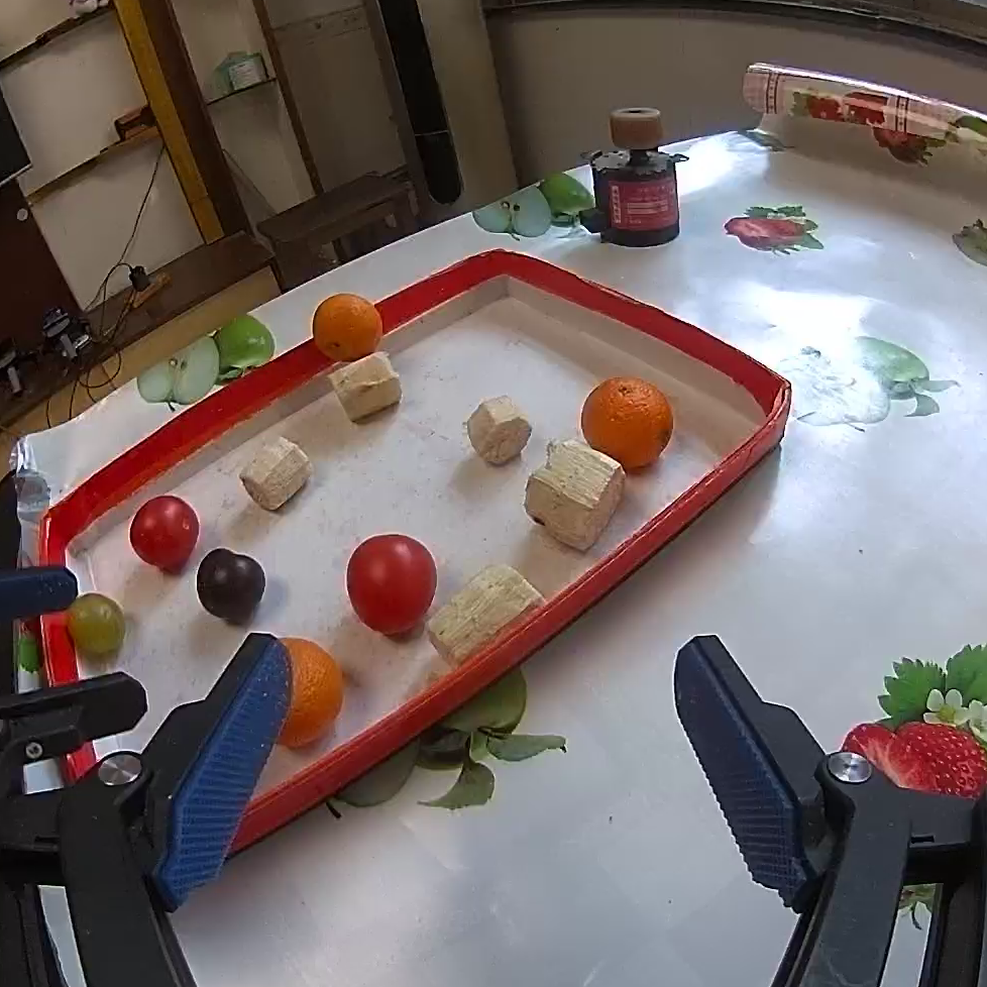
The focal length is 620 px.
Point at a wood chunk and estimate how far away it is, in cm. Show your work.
Pixel: (572, 496)
Endpoints: (549, 532), (597, 452)
Span in the image = sqrt((597 - 549)**2 + (532 - 452)**2) = 93 px
Physical span ~ 3.2 cm
Depth = focal length * physical span / span in the image = 620 * 3.2 / 93 = 21.3 cm
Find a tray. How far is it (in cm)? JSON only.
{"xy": [500, 322], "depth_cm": 34.7}
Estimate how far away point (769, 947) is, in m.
0.118
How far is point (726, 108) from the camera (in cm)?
129.6
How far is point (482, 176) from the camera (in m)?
1.906
